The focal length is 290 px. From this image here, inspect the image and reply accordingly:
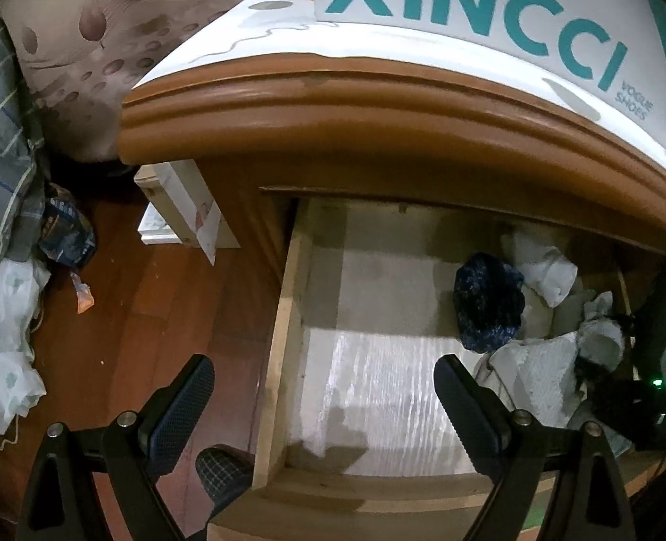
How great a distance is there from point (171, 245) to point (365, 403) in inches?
23.83

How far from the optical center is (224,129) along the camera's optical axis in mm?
87

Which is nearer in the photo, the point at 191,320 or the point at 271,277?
the point at 271,277

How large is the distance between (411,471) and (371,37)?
298 millimetres

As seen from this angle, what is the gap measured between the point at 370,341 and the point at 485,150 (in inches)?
8.19

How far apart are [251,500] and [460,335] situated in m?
0.229

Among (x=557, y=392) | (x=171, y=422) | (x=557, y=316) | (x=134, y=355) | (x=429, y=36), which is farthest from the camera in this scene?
(x=134, y=355)

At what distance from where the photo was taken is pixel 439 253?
29.7 cm

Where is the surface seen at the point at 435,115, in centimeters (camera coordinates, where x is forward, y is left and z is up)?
(7.9, -3.3, 4.9)

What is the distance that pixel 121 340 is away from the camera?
52.4 cm

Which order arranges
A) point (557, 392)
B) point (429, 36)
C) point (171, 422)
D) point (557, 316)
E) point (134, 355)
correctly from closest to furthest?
point (171, 422), point (429, 36), point (557, 392), point (557, 316), point (134, 355)

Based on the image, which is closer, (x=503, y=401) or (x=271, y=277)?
(x=503, y=401)

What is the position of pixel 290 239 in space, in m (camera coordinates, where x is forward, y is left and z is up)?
(0.250, 0.037, 0.027)

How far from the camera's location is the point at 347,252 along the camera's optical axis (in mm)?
300

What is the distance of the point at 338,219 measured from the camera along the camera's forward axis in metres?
0.316

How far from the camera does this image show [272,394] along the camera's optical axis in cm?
17.8

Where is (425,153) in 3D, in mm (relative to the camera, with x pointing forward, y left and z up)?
(87, -31, 39)

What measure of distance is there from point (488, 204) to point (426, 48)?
95mm

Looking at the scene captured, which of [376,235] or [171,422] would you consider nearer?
[171,422]

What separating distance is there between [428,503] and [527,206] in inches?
7.82

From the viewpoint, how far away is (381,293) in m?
0.281

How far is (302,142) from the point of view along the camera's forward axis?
0.089 metres

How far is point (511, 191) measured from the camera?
13.1 centimetres
